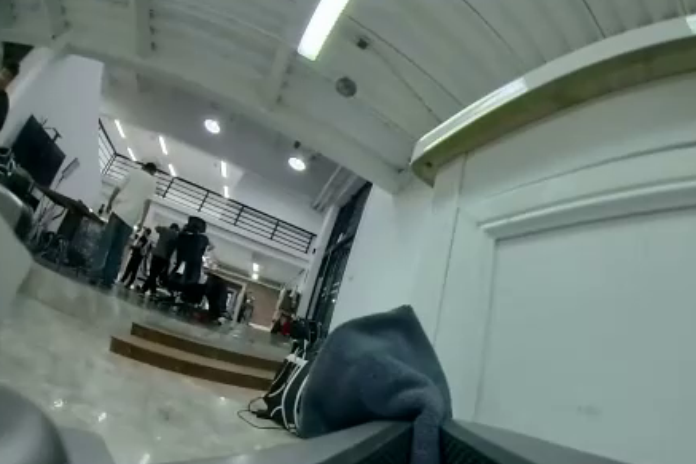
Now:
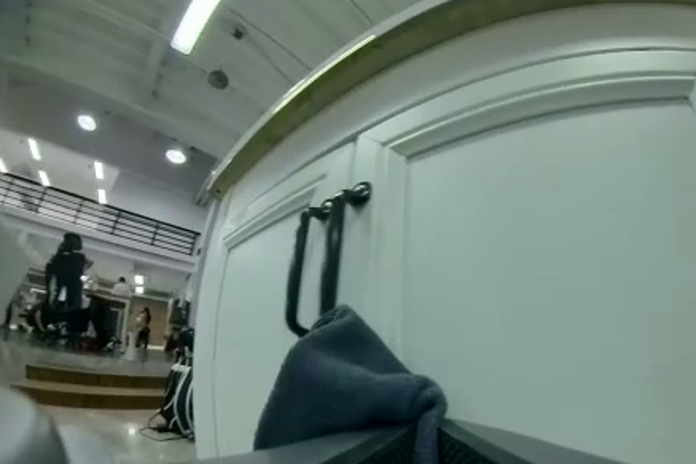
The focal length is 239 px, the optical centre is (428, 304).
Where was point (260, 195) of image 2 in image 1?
[584, 163]
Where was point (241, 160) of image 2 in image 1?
[500, 117]
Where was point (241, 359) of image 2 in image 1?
[598, 442]
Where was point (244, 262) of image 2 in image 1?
[575, 262]
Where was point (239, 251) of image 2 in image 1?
[543, 242]
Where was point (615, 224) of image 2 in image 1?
out of view
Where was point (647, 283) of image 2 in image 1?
out of view
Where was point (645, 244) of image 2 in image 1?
out of view
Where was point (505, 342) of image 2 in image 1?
out of view
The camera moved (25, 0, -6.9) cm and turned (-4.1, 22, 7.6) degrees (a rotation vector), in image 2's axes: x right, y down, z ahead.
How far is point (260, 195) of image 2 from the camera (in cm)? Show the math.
In image 1: (584, 163)
Lens distortion: too large to triangulate
Depth by eye ≈ 24.6 cm
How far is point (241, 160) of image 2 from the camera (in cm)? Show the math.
In image 1: (500, 117)
Lens distortion: too large to triangulate
Depth by eye ≈ 27.6 cm
